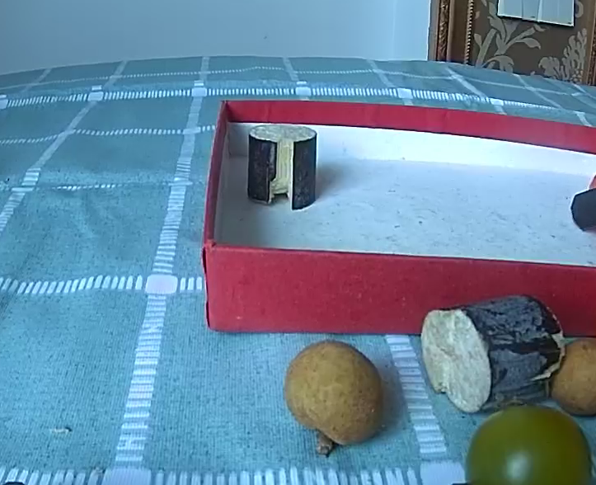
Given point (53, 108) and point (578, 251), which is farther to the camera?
point (53, 108)

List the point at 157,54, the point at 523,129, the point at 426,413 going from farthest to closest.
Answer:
the point at 157,54
the point at 523,129
the point at 426,413

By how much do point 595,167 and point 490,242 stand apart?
0.516 feet

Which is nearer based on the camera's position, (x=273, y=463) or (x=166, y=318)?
(x=273, y=463)

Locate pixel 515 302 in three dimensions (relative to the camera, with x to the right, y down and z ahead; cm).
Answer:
(6.7, 1.7, 18.0)

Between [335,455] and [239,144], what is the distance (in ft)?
0.742

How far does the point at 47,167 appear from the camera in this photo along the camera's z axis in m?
0.348

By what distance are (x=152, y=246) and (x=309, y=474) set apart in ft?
0.472

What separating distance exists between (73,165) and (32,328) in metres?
0.166

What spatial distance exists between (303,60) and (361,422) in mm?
555

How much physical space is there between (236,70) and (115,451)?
0.500m

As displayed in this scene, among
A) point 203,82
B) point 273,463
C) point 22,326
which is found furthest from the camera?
point 203,82

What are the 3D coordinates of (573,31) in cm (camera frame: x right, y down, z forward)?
(48.7, -38.6, 97.0)

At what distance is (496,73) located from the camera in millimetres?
666

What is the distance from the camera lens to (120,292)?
233mm

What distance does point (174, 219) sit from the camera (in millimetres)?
291

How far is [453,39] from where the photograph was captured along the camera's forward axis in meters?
0.889

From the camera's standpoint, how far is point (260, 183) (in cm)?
29.4

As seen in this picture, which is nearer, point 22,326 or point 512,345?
point 512,345

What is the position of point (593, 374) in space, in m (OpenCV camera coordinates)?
(0.091, 0.037, 0.170)

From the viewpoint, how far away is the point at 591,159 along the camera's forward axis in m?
0.379

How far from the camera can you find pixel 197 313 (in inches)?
8.81

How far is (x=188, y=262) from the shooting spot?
25.6cm
